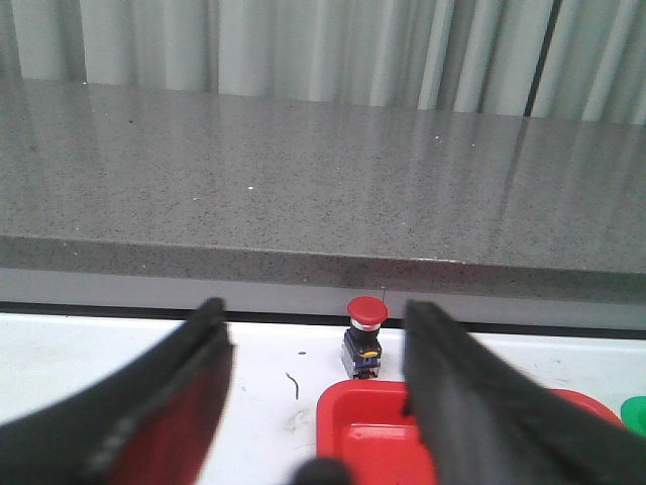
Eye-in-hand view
Which direction on screen, down or up, brings the green button at column 629, row 409 to the red button at column 368, row 310?
(A) up
(B) down
Answer:
A
Does the red button at column 368, row 310 measure under 0.074 m across?
(A) Yes
(B) No
Answer:
A
With the red button at column 368, row 310 as the goal, is the required motion of the green button at column 629, row 409 to the left or to the right in the image?
(A) left
(B) right
Answer:
A
